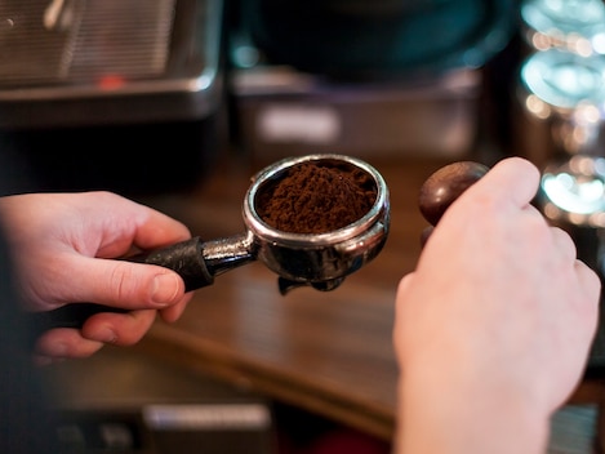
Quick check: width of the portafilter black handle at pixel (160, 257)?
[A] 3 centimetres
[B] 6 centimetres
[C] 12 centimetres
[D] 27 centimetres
[A] 3 centimetres
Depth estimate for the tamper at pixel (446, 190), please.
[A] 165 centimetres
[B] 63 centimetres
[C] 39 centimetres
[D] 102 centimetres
[B] 63 centimetres
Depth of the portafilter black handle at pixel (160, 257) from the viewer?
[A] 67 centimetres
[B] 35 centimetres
[A] 67 centimetres
